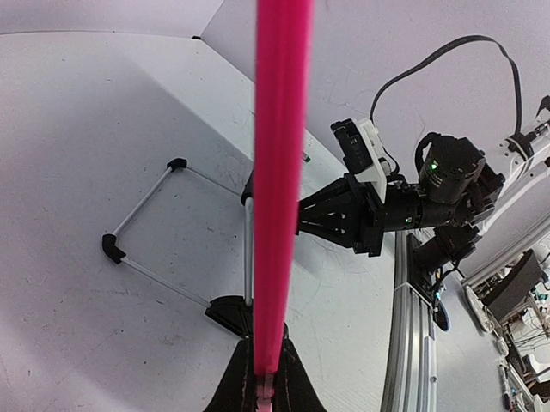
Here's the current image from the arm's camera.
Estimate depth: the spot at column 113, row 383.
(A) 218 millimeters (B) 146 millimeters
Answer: B
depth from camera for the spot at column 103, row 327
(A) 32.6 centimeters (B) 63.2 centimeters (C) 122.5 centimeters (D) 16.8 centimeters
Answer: D
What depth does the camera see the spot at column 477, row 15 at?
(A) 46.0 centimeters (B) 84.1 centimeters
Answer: A
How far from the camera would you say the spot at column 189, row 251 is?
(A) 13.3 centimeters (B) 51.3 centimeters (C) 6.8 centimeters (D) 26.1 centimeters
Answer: D
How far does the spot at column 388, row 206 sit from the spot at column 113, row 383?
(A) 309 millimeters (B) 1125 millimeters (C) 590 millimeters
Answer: A
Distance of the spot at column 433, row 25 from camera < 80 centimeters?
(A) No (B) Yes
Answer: B
